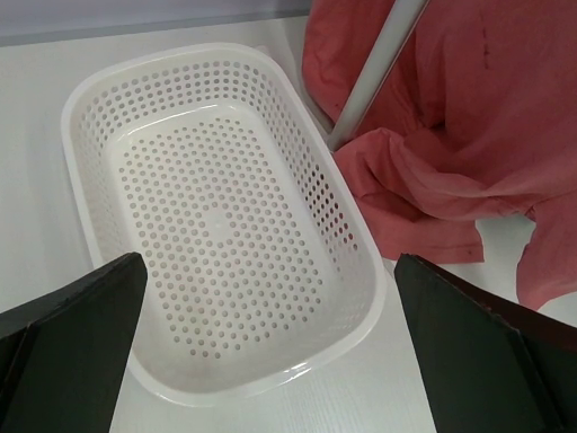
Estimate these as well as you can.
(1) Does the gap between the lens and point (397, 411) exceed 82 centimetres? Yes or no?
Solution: no
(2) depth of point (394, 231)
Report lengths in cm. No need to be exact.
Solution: 47 centimetres
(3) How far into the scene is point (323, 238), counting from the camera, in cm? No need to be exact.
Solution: 49 centimetres
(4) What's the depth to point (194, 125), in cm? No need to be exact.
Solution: 54 centimetres
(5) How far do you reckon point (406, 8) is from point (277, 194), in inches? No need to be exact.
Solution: 10 inches
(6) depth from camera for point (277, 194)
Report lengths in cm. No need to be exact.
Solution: 51 centimetres
